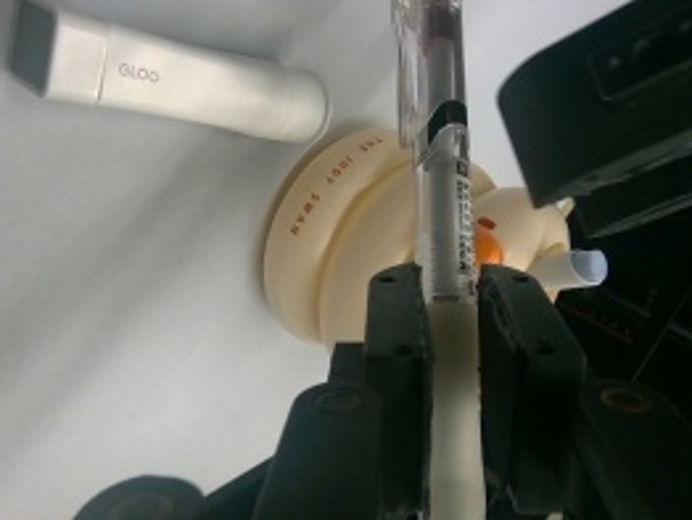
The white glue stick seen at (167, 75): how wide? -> About 2 cm
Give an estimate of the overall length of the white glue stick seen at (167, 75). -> About 9 cm
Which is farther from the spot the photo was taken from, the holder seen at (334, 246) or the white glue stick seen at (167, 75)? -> The holder
